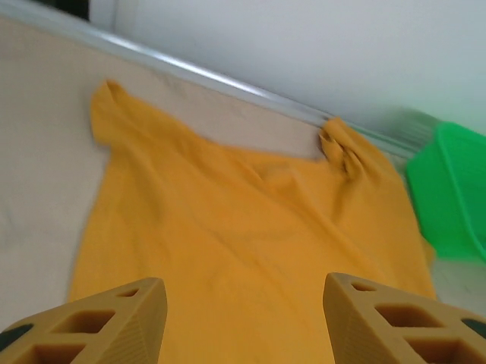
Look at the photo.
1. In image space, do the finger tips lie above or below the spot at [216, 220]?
below
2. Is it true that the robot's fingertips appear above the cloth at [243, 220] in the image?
no
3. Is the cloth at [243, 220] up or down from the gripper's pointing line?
down
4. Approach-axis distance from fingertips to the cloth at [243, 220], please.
around 24 cm
